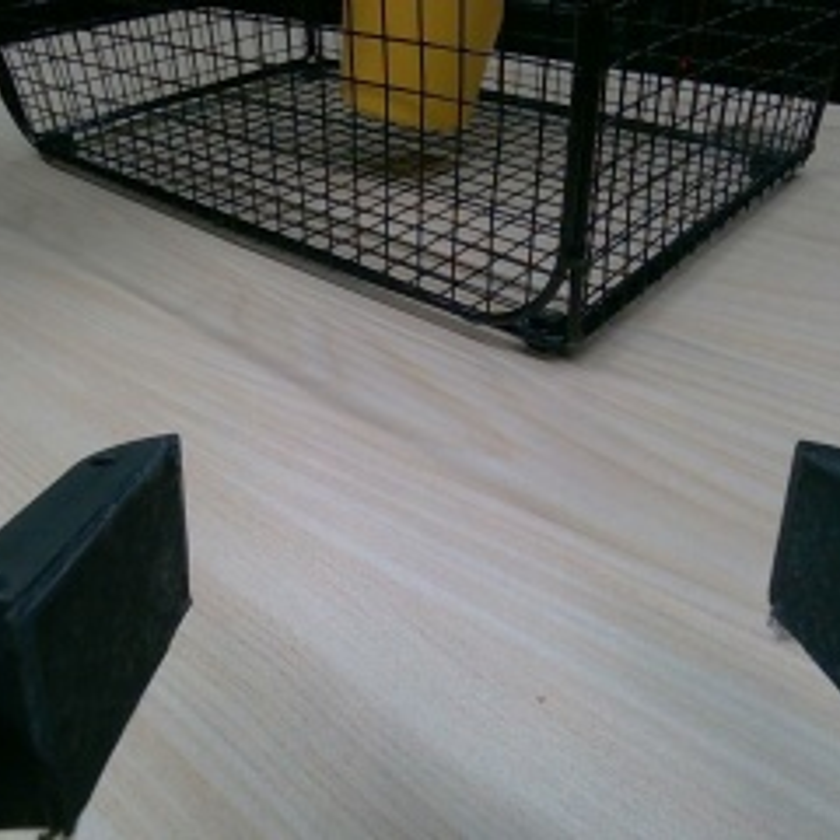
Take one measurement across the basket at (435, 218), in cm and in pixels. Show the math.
Physical span: about 31.3 cm
Edge pixels: (92, 175), (789, 175)
Span in pixels = 789 - 92 = 697 px
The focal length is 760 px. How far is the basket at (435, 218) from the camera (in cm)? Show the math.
Depth = focal length * physical span / span in pixels = 760 * 31.3 / 697 = 34.1 cm
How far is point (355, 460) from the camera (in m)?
0.200
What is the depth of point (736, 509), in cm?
18.3
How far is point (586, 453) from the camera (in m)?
0.200
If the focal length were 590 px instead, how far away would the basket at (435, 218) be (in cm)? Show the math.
Depth = focal length * physical span / span in pixels = 590 * 31.3 / 697 = 26.5 cm
